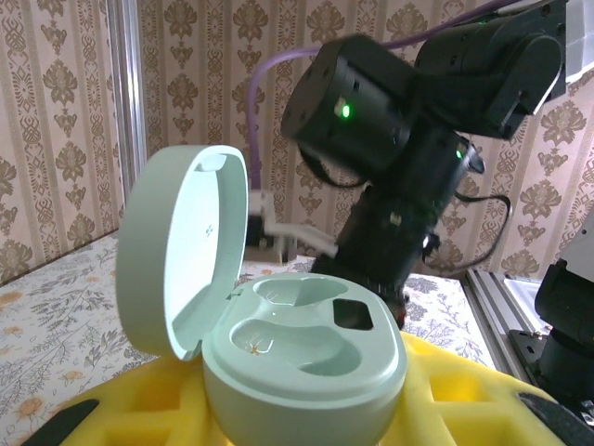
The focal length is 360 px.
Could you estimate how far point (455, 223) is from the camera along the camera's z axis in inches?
27.33

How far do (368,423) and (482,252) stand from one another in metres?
0.722

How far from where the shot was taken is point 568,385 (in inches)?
15.23

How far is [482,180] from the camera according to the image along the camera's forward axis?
663 millimetres

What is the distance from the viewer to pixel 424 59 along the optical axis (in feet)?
0.820

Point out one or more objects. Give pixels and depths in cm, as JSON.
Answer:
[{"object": "charging case", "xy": [305, 368], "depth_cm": 7.2}]

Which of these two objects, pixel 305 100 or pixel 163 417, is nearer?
pixel 163 417

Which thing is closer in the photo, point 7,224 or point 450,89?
point 450,89

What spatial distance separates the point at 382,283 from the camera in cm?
23.3

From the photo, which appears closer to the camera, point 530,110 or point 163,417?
point 163,417

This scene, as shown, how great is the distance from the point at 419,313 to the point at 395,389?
0.525m

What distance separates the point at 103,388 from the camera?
6.9 cm

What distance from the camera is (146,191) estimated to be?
0.226 feet

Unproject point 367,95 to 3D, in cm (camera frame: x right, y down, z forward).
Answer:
(3.7, -7.1, 20.0)

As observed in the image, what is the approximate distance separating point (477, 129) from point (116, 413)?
0.226 metres

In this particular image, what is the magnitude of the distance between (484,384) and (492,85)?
184mm

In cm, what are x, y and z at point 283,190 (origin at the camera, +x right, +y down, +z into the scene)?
(-3.5, -6.8, 75.2)

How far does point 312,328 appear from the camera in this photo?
8.0cm
